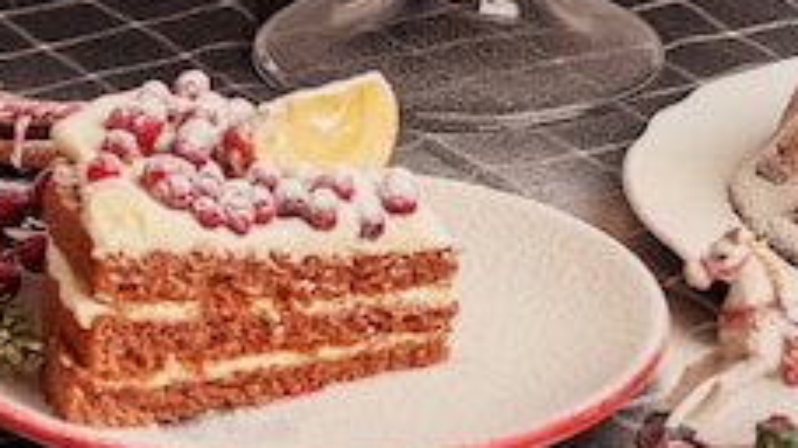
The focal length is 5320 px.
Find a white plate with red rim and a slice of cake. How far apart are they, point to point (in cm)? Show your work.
White plate with red rim: pixel (390, 425), depth ≈ 146.1 cm
Slice of cake: pixel (236, 253), depth ≈ 146.2 cm
Offset in the image plane ≈ 6.3 cm
Depth offset = 146.2 − 146.1 = 0.1 cm
Total distance = √(offset in the image plane² + depth offset²) = √(6.3² + 0.1²) = 6.3 cm
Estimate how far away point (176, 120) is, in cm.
150.0
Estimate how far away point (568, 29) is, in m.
1.78
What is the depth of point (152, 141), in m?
1.49
